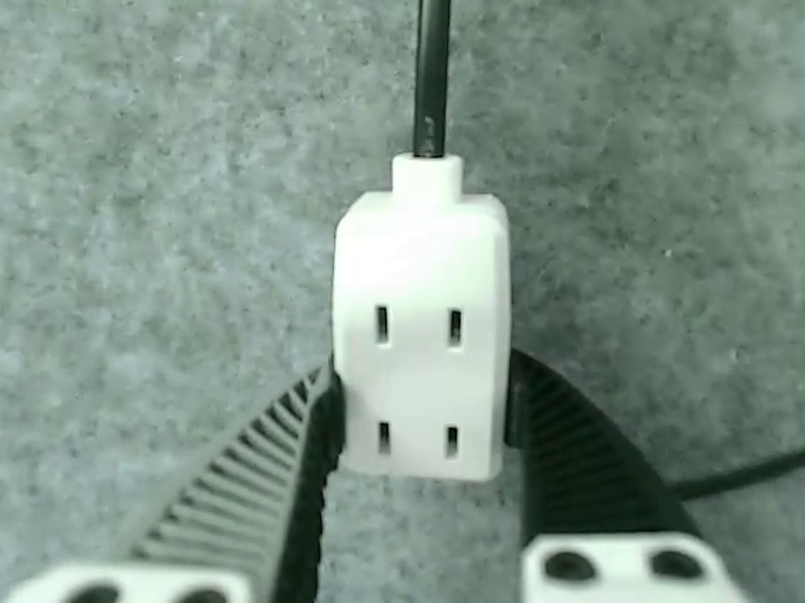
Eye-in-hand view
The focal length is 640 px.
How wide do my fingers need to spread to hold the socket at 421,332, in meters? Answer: Approx. 0.030 m.
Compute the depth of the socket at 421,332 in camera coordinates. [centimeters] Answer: Approx. 11.0 cm.
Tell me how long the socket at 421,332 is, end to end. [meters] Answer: Approx. 0.056 m.
